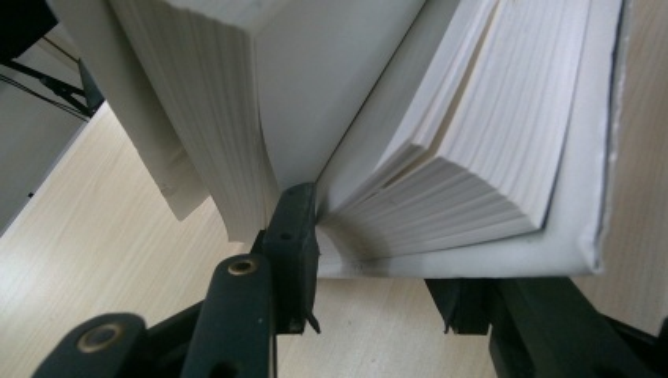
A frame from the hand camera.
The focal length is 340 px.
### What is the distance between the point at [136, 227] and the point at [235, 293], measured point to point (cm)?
around 29.7 centimeters

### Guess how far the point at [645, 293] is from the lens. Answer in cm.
around 15.5 centimeters

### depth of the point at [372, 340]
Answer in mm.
around 193 millimeters

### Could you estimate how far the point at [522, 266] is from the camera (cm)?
around 6.0 centimeters

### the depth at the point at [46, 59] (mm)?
around 1067 millimeters

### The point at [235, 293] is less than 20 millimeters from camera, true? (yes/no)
no

